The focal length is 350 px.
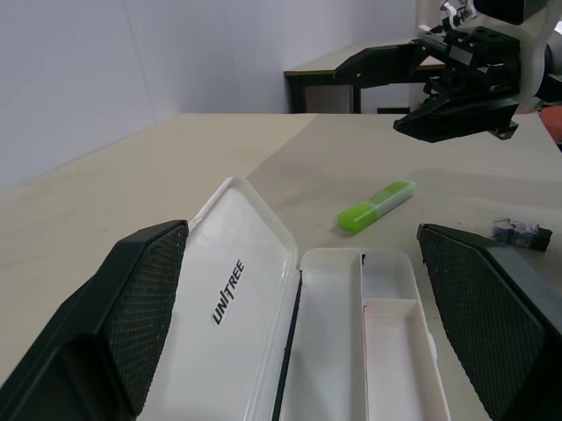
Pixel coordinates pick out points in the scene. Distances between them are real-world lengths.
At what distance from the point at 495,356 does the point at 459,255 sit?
0.02 m

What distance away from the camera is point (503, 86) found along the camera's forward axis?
0.698ft

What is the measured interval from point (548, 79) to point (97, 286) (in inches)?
10.84

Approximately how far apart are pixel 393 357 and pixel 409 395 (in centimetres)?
2.4

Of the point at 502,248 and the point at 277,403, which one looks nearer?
the point at 502,248

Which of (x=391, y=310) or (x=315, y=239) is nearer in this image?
(x=391, y=310)

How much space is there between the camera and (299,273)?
27.3cm

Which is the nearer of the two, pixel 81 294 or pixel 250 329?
pixel 81 294

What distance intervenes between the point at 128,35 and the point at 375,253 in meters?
0.76

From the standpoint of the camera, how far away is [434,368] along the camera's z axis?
0.621ft

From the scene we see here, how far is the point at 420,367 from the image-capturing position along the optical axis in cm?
20.0

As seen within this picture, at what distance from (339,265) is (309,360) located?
9.3 centimetres

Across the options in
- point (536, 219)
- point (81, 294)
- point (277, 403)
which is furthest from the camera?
point (536, 219)

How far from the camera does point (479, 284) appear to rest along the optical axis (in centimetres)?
7.2

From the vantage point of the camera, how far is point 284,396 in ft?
0.62

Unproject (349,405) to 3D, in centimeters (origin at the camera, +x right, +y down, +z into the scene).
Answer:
(3.6, 10.4, 18.4)

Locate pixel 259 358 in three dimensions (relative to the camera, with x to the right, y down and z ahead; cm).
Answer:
(-1.3, 8.5, 20.1)

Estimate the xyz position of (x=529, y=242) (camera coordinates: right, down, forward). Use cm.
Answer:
(20.4, 2.5, 28.1)

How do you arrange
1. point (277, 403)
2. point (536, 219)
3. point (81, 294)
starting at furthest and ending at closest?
point (536, 219) > point (277, 403) > point (81, 294)

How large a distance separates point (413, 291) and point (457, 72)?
0.491ft

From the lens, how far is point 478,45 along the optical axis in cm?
21.1

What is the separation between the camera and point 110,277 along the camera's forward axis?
0.214ft

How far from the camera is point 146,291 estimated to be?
7.1cm
